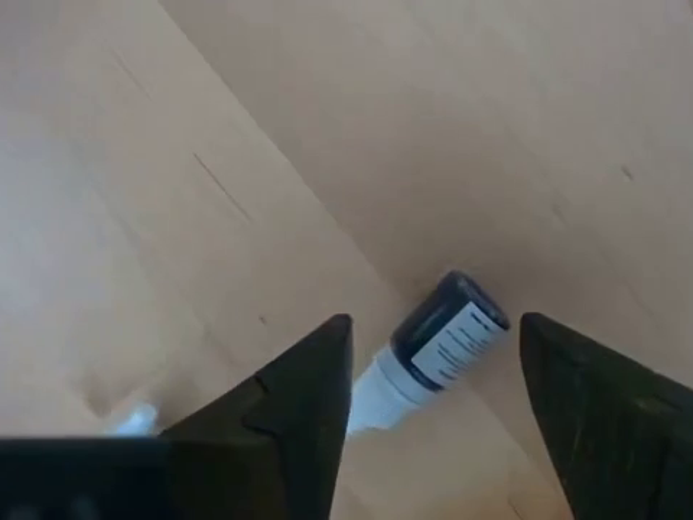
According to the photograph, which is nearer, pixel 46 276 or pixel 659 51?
pixel 659 51

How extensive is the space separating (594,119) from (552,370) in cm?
6.1

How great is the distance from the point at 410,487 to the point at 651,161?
0.344ft

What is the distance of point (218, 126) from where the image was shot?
0.12 m

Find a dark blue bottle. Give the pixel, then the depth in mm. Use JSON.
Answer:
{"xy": [449, 335], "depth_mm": 102}

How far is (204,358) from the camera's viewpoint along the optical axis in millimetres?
134

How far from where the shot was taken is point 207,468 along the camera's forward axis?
4.1 centimetres

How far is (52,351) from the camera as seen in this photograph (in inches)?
5.63

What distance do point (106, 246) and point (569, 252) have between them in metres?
0.12

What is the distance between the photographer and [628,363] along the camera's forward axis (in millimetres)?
73

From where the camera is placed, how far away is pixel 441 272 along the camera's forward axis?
0.385ft

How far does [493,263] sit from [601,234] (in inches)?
1.05

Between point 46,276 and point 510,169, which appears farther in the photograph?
point 46,276

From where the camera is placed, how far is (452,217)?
0.376 feet

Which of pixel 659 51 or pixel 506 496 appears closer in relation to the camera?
pixel 659 51

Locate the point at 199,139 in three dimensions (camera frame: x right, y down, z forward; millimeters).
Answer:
(-37, -31, 124)

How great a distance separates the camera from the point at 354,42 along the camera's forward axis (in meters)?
0.11

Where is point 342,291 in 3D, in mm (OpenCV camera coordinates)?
(-1, 8, 123)
